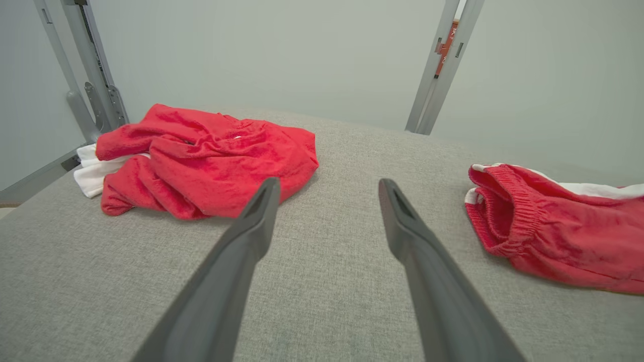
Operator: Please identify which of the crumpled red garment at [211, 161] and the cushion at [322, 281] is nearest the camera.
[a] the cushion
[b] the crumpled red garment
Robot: a
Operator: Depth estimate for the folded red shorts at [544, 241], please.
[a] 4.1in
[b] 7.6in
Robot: b
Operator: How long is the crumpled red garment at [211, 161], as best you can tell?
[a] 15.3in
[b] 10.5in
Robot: b
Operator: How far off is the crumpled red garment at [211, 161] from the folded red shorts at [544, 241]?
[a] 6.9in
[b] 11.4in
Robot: b
